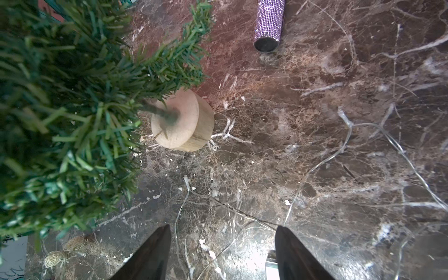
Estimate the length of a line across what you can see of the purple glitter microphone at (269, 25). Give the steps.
Real size ~ 3.5 cm
Edge pixels: (256, 24), (281, 27)
Size in the image = sqrt((281 - 256)**2 + (27 - 24)**2) = 25 px
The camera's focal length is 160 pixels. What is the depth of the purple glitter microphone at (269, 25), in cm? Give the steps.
Depth = focal length * real size / size in the image = 160 * 3.5 / 25 = 22.4 cm
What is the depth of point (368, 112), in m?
0.184
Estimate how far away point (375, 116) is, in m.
0.180
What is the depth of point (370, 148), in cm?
17.9
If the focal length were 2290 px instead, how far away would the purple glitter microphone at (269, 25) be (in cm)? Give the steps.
Depth = focal length * real size / size in the image = 2290 * 3.5 / 25 = 320.6 cm
